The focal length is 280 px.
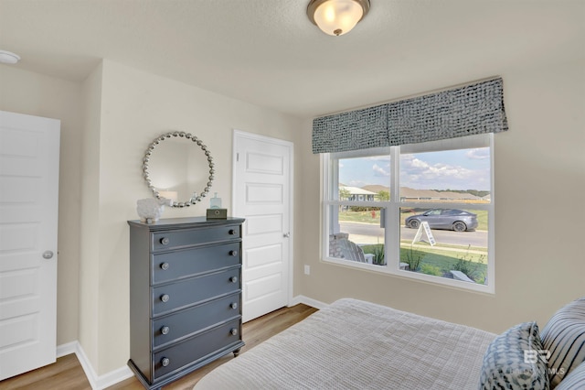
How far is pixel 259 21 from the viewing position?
1.64 m

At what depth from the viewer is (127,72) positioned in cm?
224

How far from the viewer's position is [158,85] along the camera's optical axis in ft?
7.95

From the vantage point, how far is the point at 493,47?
6.27ft

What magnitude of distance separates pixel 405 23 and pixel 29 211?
3017mm

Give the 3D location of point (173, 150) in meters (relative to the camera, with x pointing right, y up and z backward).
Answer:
(-1.05, 0.39, -2.49)

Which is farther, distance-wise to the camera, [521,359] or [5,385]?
[5,385]

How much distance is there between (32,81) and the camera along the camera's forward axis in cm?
235

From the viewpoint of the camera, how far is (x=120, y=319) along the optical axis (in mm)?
2213

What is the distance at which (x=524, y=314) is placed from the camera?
7.47 ft

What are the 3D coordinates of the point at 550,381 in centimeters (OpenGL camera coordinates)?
(85, -61, -94)

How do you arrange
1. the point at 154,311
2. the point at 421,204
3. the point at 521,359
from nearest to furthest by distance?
the point at 521,359 < the point at 154,311 < the point at 421,204

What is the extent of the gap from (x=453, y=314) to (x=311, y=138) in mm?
2464

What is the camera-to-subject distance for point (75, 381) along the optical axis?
2166mm

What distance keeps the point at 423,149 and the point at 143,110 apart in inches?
103

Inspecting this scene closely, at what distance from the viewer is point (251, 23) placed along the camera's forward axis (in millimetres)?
1660

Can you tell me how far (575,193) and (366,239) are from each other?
5.92 ft

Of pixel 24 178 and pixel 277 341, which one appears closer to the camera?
pixel 277 341

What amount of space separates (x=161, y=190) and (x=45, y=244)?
1.00 m

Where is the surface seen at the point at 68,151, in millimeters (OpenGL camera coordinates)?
(-2002, 387, -2533)

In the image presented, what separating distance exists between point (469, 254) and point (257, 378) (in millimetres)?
2333

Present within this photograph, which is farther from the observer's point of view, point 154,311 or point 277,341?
point 154,311

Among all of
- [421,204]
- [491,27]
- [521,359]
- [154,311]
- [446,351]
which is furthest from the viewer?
[421,204]
